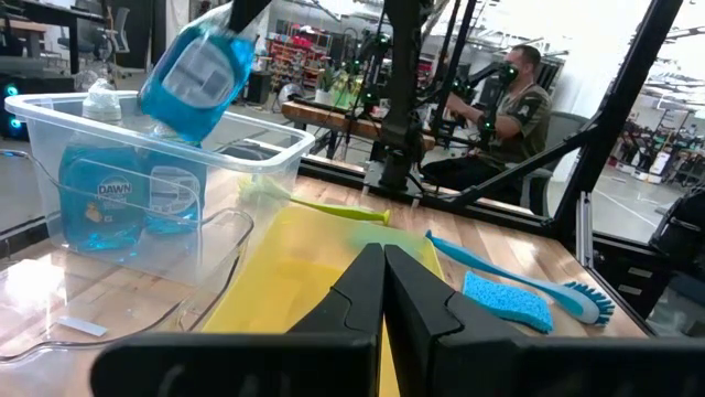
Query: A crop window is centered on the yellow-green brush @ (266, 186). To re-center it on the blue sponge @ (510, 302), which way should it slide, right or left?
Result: Right.
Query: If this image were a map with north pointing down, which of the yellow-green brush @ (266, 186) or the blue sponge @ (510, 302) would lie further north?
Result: The blue sponge.
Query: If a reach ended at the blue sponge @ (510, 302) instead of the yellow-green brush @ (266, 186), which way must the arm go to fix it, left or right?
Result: Left.
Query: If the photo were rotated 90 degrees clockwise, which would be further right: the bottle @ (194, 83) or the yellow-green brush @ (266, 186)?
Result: The bottle.
